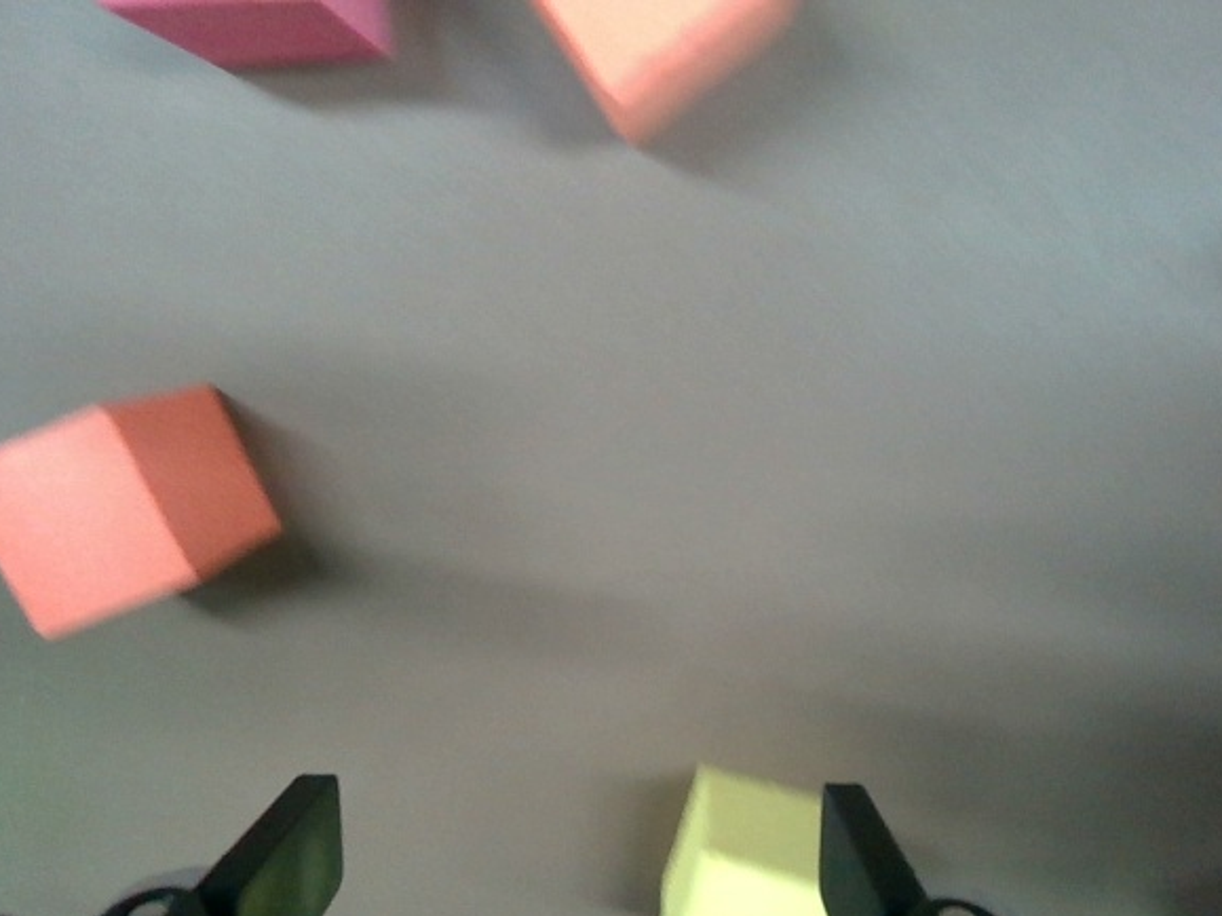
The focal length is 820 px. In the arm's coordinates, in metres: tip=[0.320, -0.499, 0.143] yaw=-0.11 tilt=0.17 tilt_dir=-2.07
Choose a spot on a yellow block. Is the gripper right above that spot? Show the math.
Yellow block: pixel (743, 887)
Spot straight below the gripper: (631, 583)
Error right in the image ≈ 0.038 m
Error up in the image ≈ -0.084 m
Image right, in the arm's axes = (cos(yaw), sin(yaw)) = (cos(-0.11), sin(-0.11)) = (0.994, -0.110)
Image up, in the arm's axes = (-sin(yaw), cos(yaw)) = (0.110, 0.994)
Move = error right × image right + error up × image up = 0.038 × (0.994, -0.110) + (-0.084) × (0.110, 0.994) = (0.029, -0.088) m
Target = tip + move = (0.320, -0.499) + (0.029, -0.088) = (0.349, -0.587) m
Distance to move = √(0.029² + (-0.088)²) = 0.093 m
Lined up (within 0.02 m)? 0.093 ≥ 0.02, so no
